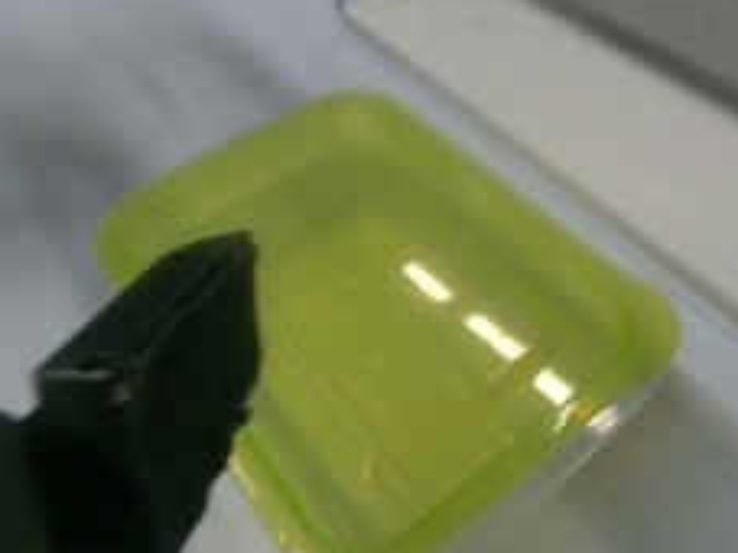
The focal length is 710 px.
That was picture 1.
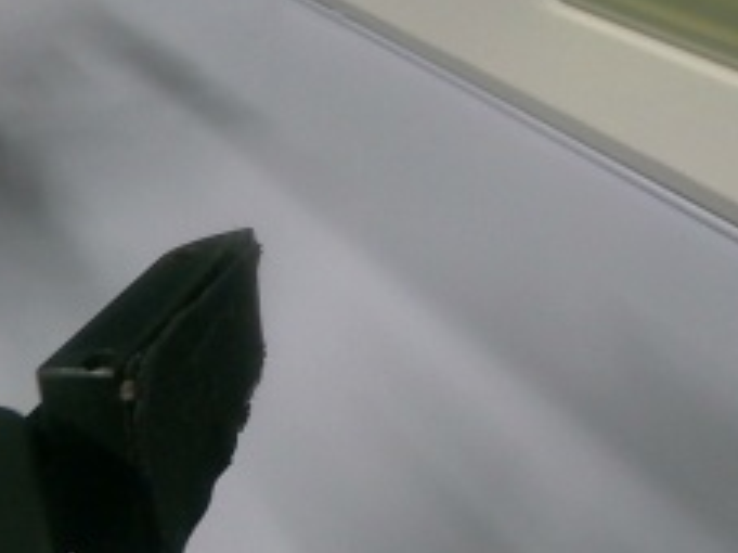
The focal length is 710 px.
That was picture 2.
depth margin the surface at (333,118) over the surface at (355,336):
72 mm
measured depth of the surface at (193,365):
79 mm
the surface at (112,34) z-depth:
376 mm
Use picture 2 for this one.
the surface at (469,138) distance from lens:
272 mm
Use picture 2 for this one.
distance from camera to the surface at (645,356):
198 mm
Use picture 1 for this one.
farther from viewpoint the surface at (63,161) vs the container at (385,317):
the surface at (63,161)
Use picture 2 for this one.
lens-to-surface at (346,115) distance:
296 mm
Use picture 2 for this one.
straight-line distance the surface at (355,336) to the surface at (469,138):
97 mm
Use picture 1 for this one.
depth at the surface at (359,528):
205 mm
